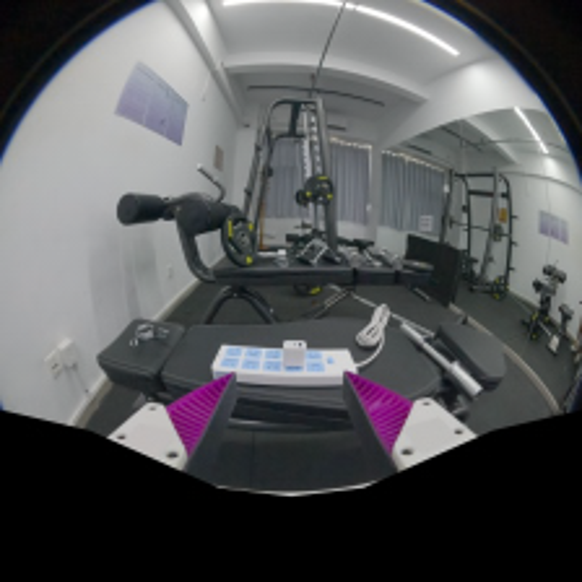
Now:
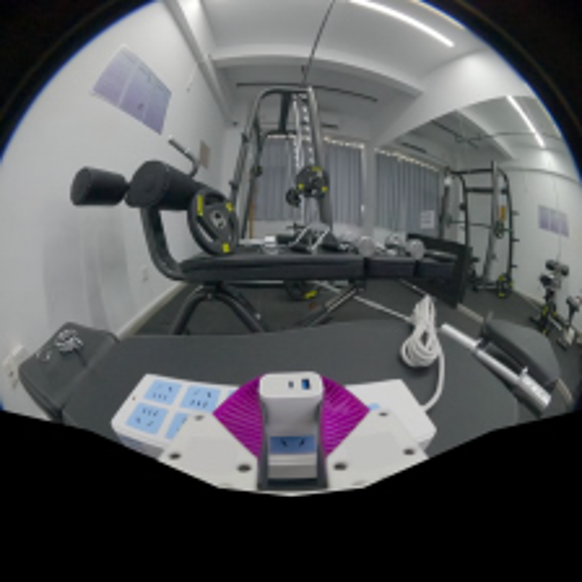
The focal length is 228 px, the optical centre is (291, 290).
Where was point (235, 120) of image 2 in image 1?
[247, 123]
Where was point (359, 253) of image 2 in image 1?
[350, 265]
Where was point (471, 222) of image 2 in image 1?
[472, 224]
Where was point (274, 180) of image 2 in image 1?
[284, 179]
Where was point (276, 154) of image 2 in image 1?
[286, 155]
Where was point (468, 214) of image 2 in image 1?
[471, 216]
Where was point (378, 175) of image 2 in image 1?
[383, 176]
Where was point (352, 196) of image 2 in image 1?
[358, 195]
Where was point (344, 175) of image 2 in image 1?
[351, 175]
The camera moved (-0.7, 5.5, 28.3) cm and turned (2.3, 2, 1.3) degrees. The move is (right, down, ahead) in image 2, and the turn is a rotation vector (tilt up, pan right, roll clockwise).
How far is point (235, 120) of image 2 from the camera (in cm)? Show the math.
In image 1: (247, 123)
Lens distortion: too large to triangulate
Estimated depth ≈ 304.6 cm
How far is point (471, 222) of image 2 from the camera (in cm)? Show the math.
In image 1: (472, 224)
Lens distortion: too large to triangulate
Estimated depth ≈ 375.6 cm
